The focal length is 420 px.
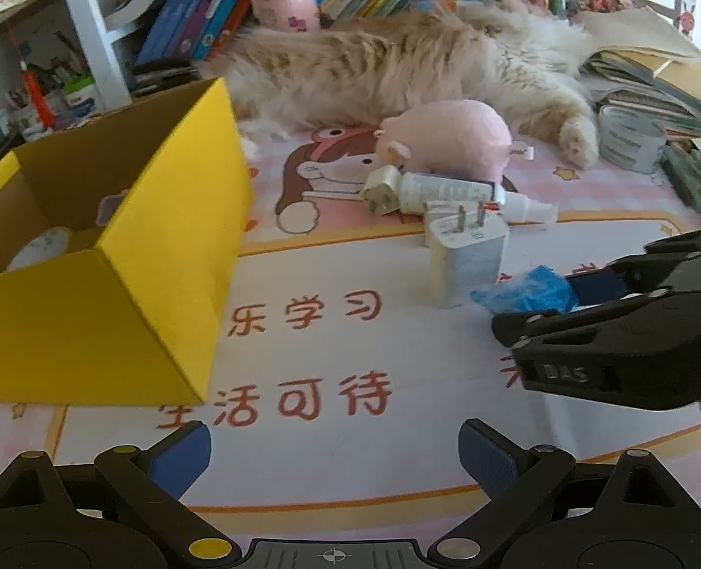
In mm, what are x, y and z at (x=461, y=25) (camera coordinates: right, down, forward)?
(127, -298, 406)

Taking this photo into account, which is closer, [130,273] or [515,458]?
[515,458]

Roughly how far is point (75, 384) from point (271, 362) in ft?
0.397

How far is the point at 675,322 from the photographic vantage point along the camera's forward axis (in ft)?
0.340

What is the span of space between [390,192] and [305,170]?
0.117 meters

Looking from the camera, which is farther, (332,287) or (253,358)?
(332,287)

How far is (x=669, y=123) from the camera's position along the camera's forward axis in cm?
39.1

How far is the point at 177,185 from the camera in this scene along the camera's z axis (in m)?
0.210

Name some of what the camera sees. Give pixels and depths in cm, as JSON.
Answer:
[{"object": "blue packet", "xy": [527, 289], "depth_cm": 21.7}, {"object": "open yellow box", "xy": [80, 300], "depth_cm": 15.5}]

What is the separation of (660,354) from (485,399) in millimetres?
120

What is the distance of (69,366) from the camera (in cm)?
19.0

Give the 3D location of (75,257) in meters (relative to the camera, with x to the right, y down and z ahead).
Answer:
(-0.105, -0.013, 0.139)

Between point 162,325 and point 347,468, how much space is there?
0.365ft

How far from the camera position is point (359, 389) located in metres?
0.220

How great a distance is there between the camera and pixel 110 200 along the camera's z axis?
1.031ft

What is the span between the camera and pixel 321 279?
28.3 centimetres

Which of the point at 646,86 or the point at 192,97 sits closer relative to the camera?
the point at 192,97

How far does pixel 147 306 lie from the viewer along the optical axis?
170mm
